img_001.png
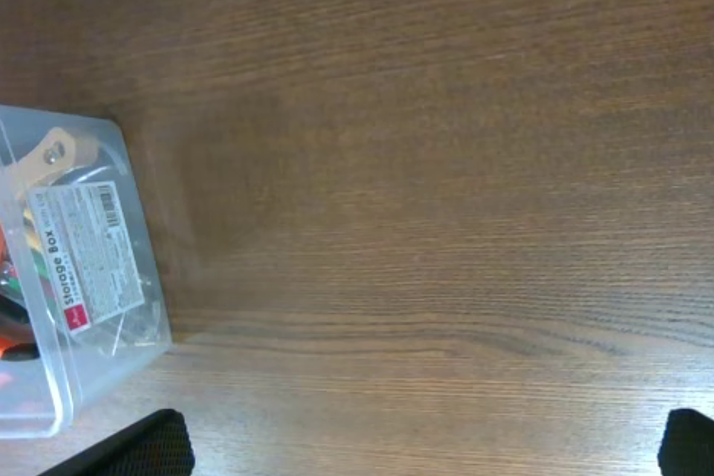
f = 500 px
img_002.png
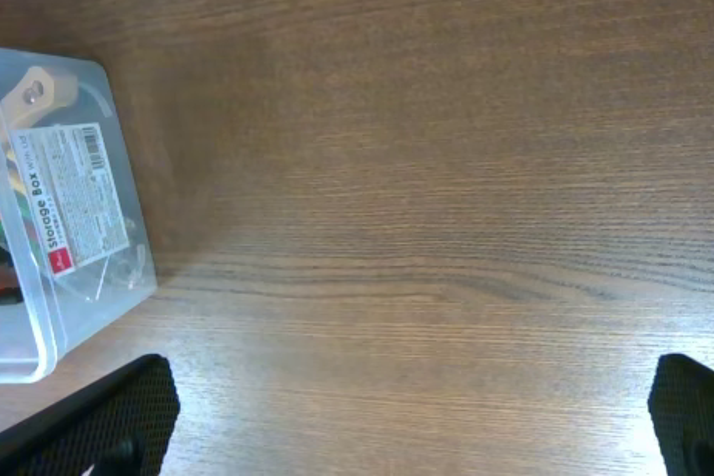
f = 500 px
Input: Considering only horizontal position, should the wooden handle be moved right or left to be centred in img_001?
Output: right
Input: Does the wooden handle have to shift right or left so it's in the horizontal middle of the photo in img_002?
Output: right
